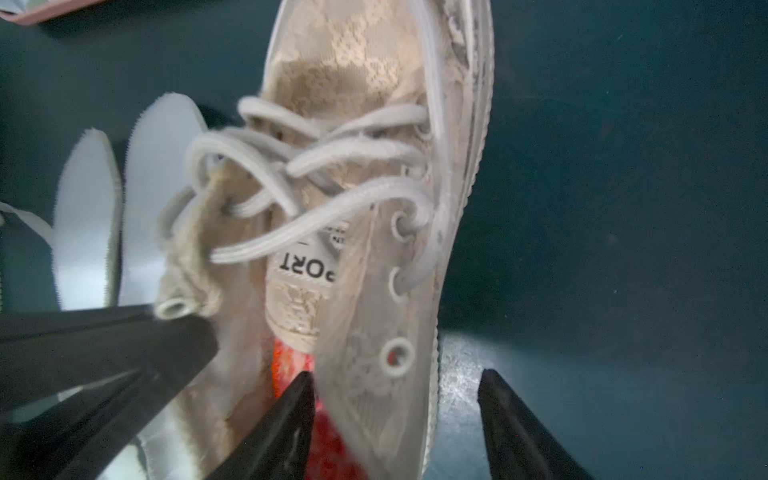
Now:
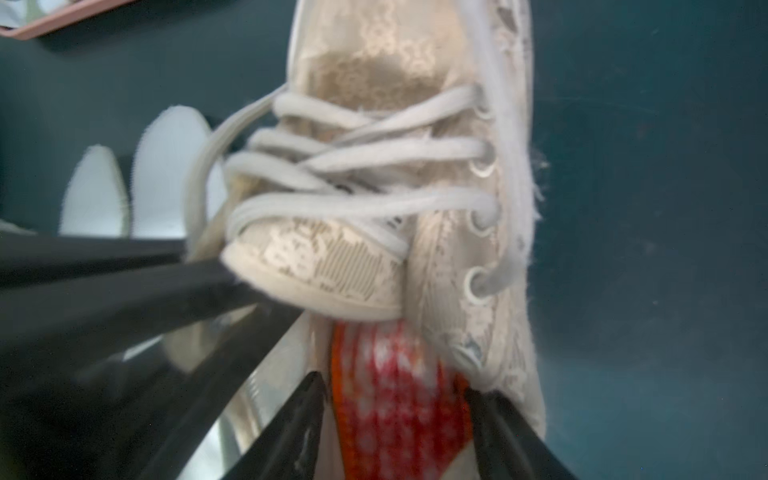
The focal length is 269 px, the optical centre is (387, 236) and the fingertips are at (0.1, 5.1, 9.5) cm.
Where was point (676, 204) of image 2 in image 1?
[635, 200]
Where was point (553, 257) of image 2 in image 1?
[521, 247]
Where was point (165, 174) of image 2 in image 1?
[158, 157]
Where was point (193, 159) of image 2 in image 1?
[184, 144]
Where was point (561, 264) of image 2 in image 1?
[529, 254]
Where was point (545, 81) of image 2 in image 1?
[518, 82]
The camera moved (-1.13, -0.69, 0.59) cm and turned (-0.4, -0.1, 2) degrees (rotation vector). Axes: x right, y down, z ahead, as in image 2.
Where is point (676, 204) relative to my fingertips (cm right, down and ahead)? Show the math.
In image 1: (635, 200)
Lens distortion: small
Without the rotation = (635, 200) rotated by (0.4, 0.1, -2) degrees = (635, 189)
Parallax in x = 635 - 676 = -41 px
Pixels from centre = 635 - 387 = 248 px
Depth = (focal length * move right - pixels from centre * move ahead) / parallax = (269 * (-1.13) - 248 * 0.59) / (-41) = (-303.97 - 146.32) / (-41) = -450.29 / (-41) = 11.0 cm
Right of the camera = (x - centre x) * depth / focal length = (676 - 387) * 11.0 / 269 = 11.8 cm
Down from the camera = (y - centre y) * depth / focal length = (204 - 236) * 11.0 / 269 = -1.3 cm
From the fingertips = (right, down, depth) - fingertips = (11.8, -1.3, 11.0) - (0.1, 5.1, 9.5) = (11.7, -6.4, 1.5) cm
Between the fingers? no
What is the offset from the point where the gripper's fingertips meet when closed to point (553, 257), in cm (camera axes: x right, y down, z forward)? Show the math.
In image 1: (521, 247)
Lens distortion: small
Without the rotation = (521, 247) rotated by (0.4, 0.1, -2) degrees = (522, 240)
Parallax in x = 522 - 553 = -31 px
Pixels from centre = 522 - 387 = 135 px
Depth = (focal length * move right - pixels from centre * move ahead) / parallax = (269 * (-1.13) - 135 * 0.59) / (-31) = (-303.97 - 79.65) / (-31) = -383.62 / (-31) = 12.4 cm
Right of the camera = (x - centre x) * depth / focal length = (553 - 387) * 12.4 / 269 = 7.7 cm
Down from the camera = (y - centre y) * depth / focal length = (257 - 236) * 12.4 / 269 = 1.0 cm
From the fingertips = (right, down, depth) - fingertips = (7.7, 1.0, 12.4) - (0.1, 5.1, 9.5) = (7.6, -4.1, 2.9) cm
Between the fingers? no
